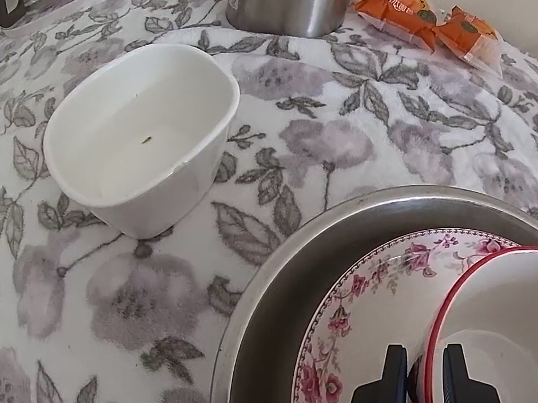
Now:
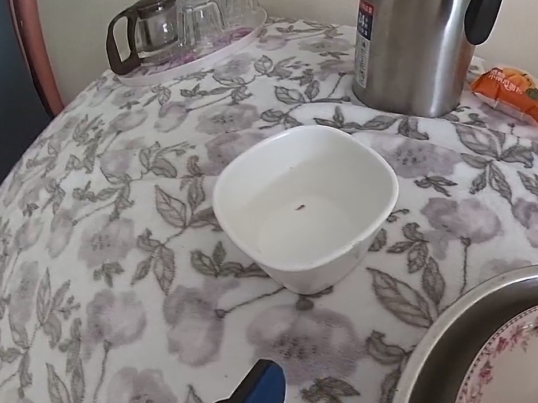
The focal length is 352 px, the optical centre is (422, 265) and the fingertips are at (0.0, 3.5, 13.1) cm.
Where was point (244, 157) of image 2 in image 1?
[82, 86]
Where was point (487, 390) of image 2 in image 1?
[344, 344]
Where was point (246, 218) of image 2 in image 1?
[80, 156]
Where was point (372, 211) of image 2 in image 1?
[205, 129]
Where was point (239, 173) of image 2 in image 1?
[75, 105]
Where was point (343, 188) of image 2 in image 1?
[190, 113]
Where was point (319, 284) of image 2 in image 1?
[157, 225]
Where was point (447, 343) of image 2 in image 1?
[290, 286]
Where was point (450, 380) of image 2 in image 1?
[296, 334]
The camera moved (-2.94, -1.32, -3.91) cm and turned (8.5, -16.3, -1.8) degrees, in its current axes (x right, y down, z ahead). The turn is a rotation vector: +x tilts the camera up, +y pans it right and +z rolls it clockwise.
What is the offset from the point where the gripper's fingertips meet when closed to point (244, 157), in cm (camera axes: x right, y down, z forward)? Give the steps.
Match in image 1: (82, 86)
Lens distortion: too large to triangulate
Estimated depth ≈ 20.8 cm
Right of the camera ≈ -12.1 cm
Down from the camera ≈ -7.3 cm
Offset = (right, down, depth) - fingertips = (-12.1, -7.3, 20.8) - (0.0, 3.5, 13.1) = (-12.1, -10.8, 7.7) cm
Between the fingers? no
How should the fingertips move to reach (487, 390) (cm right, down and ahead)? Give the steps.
Match in image 1: (344, 344)
Lens distortion: too large to triangulate
Estimated depth ≈ 18.6 cm
Right of the camera ≈ 3.6 cm
Down from the camera ≈ 7.0 cm
Offset = (right, down, depth) - fingertips = (3.6, 7.0, 18.6) - (0.0, 3.5, 13.1) = (3.6, 3.5, 5.5) cm
Between the fingers? no
